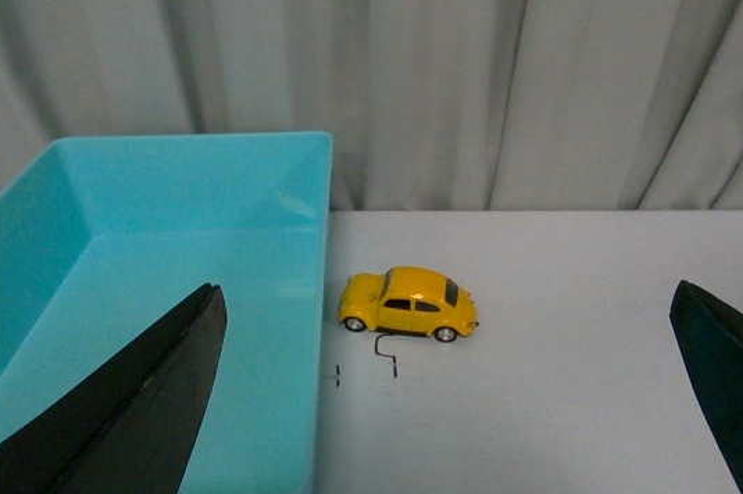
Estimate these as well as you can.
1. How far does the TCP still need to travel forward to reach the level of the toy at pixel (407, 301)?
Around 22.7 cm
